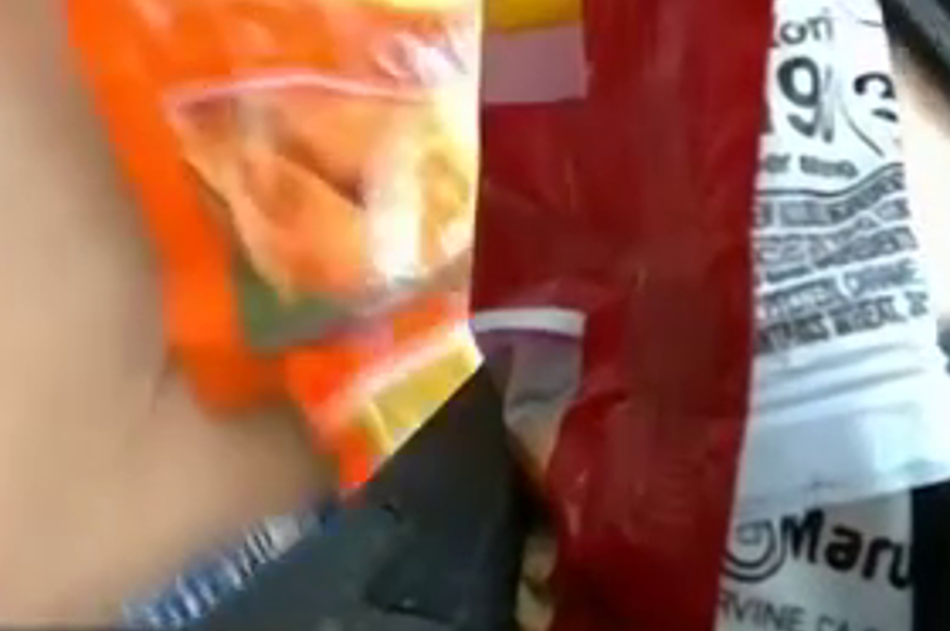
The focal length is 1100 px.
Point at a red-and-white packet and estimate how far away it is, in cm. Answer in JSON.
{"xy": [704, 313], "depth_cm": 7.1}
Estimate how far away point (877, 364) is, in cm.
7.2
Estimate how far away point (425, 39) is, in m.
0.238
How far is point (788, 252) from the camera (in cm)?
7.3
